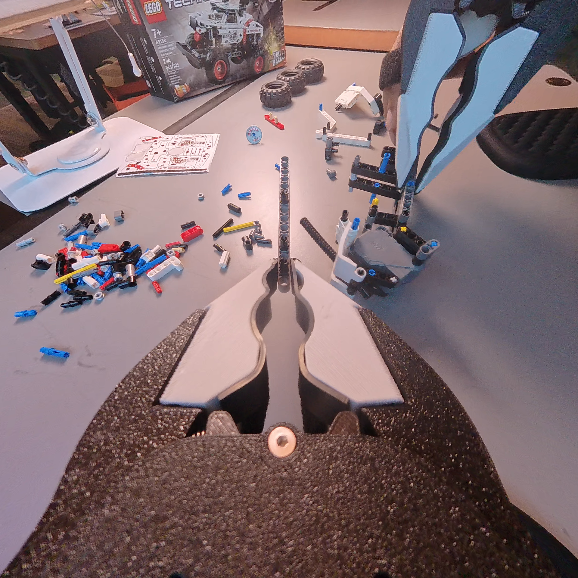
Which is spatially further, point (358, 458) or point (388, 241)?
point (388, 241)

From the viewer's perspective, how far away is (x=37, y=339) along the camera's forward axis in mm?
212

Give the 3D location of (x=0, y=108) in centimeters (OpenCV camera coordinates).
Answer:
(-289.1, -180.5, 243.0)

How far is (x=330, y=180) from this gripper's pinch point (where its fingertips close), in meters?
0.203

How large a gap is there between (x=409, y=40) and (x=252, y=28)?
18.50 inches

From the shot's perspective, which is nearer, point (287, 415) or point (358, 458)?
point (358, 458)

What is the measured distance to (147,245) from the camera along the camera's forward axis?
0.266 meters

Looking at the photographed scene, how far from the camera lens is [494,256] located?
0.225 metres

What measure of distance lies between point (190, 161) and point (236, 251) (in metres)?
0.195

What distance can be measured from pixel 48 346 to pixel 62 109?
170.5cm

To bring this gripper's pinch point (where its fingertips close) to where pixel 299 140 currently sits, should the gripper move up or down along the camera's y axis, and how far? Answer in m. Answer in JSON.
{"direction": "up", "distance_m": 0.208}

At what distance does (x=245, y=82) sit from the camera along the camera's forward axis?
0.504 m

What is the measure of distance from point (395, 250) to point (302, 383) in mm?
141

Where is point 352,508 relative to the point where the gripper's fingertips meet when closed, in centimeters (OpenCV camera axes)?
(1.1, 5.3, -11.0)

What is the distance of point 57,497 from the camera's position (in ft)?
0.445

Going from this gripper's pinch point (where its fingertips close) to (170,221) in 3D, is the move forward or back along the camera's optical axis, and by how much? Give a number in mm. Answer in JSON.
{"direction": "forward", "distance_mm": 132}

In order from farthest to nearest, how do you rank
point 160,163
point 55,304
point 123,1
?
point 123,1
point 160,163
point 55,304

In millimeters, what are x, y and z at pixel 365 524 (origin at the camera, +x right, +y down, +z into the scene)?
(13, 40, 41)

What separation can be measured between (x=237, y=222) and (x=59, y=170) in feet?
1.009

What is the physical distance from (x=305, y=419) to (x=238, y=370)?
4.53 inches

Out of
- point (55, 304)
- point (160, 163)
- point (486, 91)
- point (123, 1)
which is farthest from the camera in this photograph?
point (123, 1)

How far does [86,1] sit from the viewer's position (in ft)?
0.969

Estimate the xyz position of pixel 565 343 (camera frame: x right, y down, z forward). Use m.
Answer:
(0.204, 0.040, 0.179)

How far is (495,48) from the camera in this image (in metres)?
0.151

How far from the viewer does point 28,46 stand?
107.7cm

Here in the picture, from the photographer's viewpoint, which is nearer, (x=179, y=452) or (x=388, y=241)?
(x=179, y=452)

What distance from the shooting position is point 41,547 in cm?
4.1
